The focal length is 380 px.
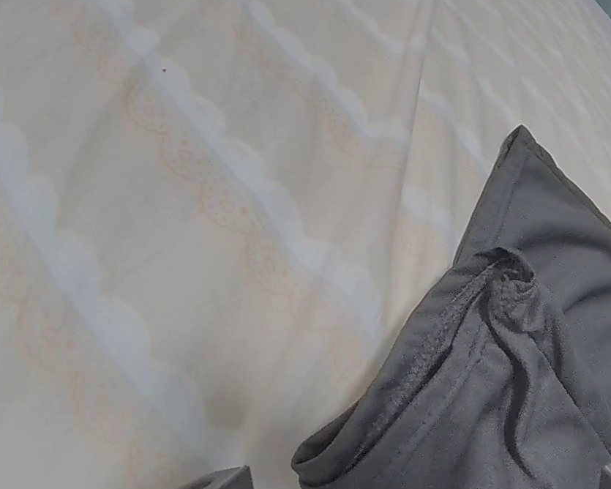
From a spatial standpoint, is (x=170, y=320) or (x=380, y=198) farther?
(x=380, y=198)

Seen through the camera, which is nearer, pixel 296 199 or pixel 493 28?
pixel 296 199

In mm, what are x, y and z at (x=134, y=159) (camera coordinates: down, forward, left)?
(-34, 153, 69)

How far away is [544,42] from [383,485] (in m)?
0.516

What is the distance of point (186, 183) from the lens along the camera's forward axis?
15.5 cm

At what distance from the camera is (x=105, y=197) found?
0.467 feet

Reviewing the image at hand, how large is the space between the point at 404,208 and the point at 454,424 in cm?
10.6

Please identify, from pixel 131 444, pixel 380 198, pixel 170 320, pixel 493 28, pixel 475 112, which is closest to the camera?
pixel 131 444

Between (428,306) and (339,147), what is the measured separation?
9.0 centimetres

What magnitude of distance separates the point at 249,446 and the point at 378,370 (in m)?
0.056

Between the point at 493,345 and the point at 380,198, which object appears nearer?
the point at 493,345

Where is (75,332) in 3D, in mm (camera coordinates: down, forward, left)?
(26, 121, 77)

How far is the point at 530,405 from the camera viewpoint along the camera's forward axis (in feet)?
0.488

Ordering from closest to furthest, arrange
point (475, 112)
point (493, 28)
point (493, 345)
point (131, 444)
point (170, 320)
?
point (131, 444), point (170, 320), point (493, 345), point (475, 112), point (493, 28)

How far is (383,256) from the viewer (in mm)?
168

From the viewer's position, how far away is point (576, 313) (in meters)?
0.193

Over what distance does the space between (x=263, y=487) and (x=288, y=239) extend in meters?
0.093

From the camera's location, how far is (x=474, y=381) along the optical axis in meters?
0.147

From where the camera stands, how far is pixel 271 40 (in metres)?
0.211

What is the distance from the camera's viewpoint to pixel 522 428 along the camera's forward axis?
0.467ft

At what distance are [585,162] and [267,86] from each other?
0.293 m

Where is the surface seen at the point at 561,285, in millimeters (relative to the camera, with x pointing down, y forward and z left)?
(23, 195, -154)

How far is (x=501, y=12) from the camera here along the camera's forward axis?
1.216 feet
